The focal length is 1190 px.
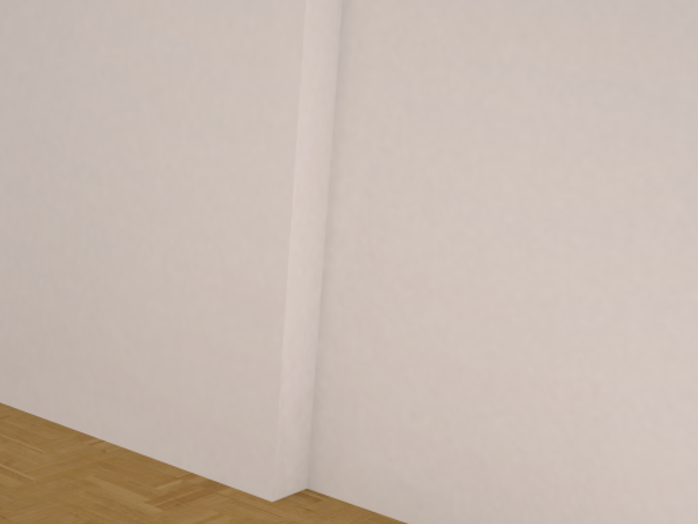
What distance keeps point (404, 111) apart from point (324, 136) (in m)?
0.28

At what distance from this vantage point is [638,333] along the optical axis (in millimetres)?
3220

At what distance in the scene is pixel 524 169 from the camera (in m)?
3.36

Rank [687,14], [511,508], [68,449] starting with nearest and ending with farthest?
[687,14]
[511,508]
[68,449]

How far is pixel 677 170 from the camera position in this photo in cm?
312

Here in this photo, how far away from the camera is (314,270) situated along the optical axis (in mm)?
3758

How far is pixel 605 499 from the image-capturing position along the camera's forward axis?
3.32 m

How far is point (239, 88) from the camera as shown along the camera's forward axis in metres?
3.69

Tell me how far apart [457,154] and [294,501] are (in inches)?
47.8

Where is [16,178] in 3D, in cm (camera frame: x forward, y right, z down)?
(435, -123, -31)

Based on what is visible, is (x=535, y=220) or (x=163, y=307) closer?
(x=535, y=220)

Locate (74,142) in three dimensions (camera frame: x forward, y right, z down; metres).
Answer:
(4.14, -0.97, -0.42)

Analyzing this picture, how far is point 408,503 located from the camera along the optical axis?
3689mm

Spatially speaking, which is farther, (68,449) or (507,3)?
(68,449)

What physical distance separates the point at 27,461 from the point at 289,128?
4.70 feet

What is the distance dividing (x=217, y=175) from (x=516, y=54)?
40.1 inches

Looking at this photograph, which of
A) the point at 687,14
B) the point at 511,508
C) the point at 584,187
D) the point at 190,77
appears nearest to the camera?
the point at 687,14

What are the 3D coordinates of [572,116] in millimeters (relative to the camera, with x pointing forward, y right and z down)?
(3268, 592, -389)

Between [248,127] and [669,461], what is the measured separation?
155cm

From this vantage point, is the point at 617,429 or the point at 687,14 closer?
the point at 687,14

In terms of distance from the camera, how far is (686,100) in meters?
3.09

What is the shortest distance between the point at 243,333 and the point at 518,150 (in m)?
1.04

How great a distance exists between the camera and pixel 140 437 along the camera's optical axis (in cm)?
409
